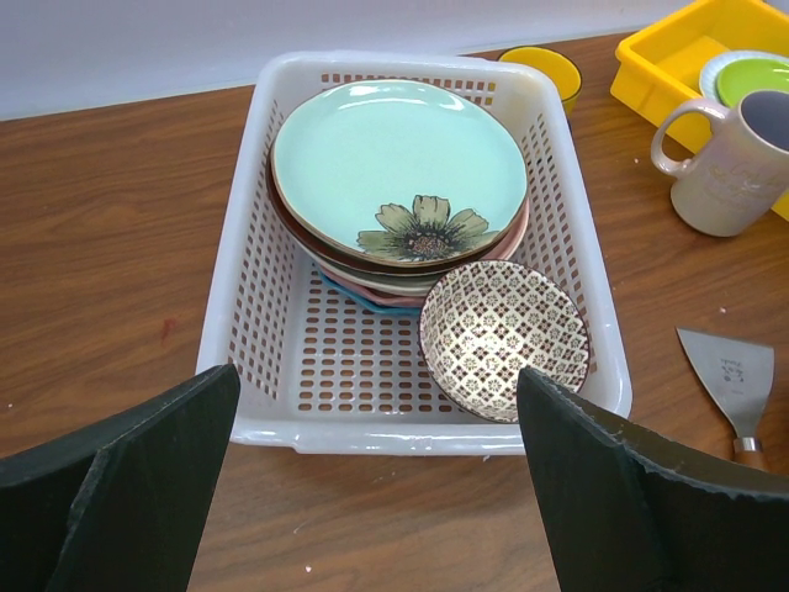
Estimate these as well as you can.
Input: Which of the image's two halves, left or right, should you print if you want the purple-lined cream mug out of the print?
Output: Left.
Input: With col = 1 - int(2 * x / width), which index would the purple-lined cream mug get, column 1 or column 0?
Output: Column 0.
